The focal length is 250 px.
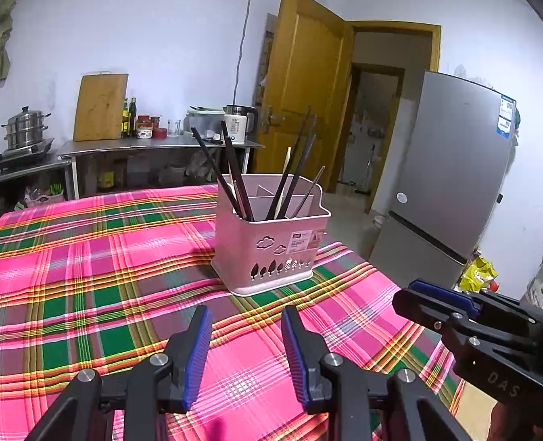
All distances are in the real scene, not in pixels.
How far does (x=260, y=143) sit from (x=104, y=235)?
4.528 ft

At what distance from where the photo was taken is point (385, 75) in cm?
273.6

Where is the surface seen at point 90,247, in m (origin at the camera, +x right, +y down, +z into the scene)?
(-0.304, 0.038, 0.335)

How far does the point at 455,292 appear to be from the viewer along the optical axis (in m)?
0.137

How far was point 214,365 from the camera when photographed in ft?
0.708

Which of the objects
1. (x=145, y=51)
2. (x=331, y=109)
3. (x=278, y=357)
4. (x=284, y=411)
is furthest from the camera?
(x=331, y=109)

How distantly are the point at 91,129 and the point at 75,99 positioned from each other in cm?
25.7

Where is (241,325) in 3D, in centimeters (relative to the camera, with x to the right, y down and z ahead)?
(-3.5, 12.3, 27.4)

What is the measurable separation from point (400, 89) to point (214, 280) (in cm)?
319.1

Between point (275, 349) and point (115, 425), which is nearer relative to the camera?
point (115, 425)

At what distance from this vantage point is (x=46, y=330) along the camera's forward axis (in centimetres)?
17.6

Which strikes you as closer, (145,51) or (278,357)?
(278,357)

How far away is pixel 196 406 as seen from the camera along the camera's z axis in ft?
0.555

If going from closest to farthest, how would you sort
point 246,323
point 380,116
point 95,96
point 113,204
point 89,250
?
point 246,323 → point 89,250 → point 113,204 → point 95,96 → point 380,116

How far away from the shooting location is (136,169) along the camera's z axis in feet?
4.604

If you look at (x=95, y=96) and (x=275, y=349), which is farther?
(x=95, y=96)

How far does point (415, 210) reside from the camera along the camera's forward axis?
105.0 cm

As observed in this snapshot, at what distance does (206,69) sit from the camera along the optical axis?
150.0cm

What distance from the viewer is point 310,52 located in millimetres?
1508

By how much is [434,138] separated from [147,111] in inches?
65.35

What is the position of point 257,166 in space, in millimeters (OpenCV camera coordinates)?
(-94, -371, 1687)

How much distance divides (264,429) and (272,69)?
174.4 cm

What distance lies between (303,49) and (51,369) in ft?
6.476
